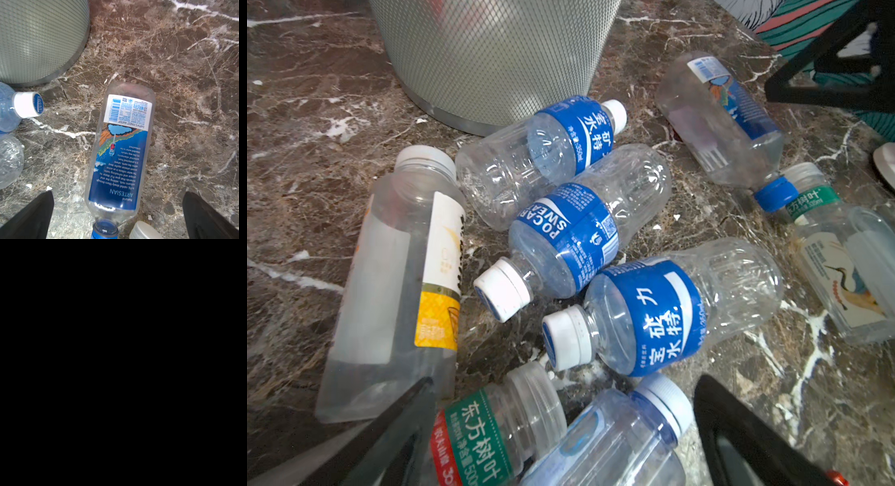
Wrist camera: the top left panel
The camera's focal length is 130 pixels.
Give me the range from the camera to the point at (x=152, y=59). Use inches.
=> 8.9 inches
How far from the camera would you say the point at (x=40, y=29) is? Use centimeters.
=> 14.2 centimeters
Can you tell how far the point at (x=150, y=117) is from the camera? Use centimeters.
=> 14.7 centimeters
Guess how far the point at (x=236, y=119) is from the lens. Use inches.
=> 8.5 inches
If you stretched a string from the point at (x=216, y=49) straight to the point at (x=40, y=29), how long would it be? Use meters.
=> 0.265 meters
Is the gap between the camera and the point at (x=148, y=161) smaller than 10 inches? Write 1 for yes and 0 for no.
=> 1
